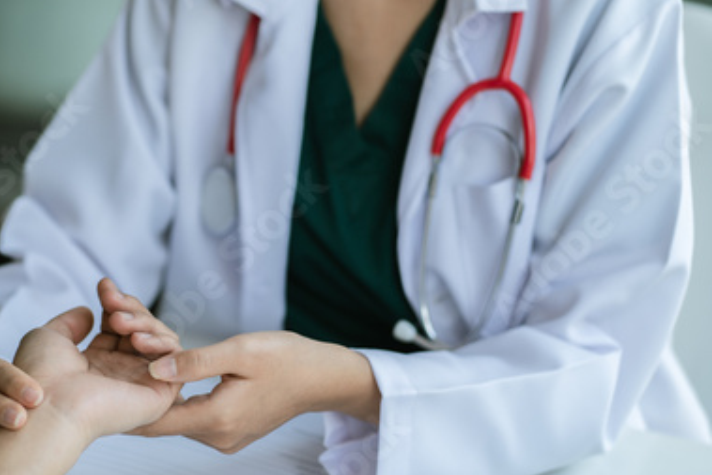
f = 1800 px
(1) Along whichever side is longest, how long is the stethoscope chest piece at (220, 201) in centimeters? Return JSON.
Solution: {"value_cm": 6}
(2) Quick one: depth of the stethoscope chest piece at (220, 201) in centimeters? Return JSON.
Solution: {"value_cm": 152}
